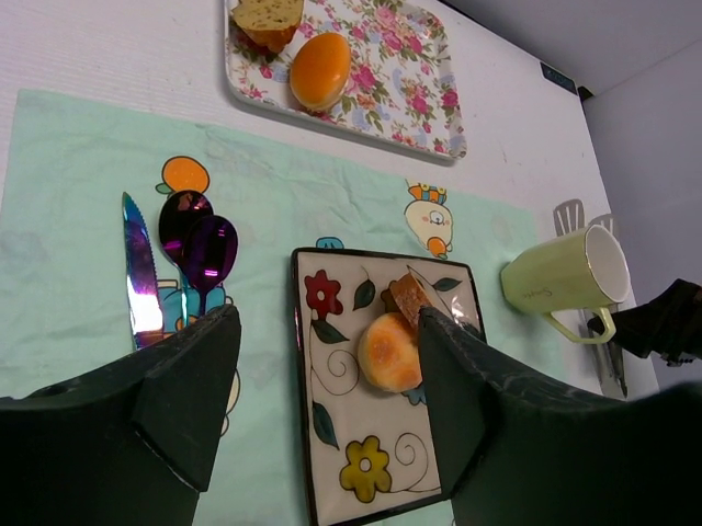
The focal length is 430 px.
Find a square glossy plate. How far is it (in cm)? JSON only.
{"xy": [369, 446], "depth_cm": 34.3}
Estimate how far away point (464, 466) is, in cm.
9.3
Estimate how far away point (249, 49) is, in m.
0.39
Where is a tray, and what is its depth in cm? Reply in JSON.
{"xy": [400, 98], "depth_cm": 49.6}
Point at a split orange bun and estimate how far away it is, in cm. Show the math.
Pixel: (320, 68)
Opposite edges: (307, 107), (332, 33)
Span in the image = sqrt((332 - 307)**2 + (107 - 33)**2) = 78 px
Actual span ~ 7.2 cm
Distance = focal length * actual span / span in the image = 430 * 7.2 / 78 = 39.7 cm
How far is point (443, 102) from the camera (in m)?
0.54
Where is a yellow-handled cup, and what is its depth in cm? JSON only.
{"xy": [576, 271], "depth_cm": 41.8}
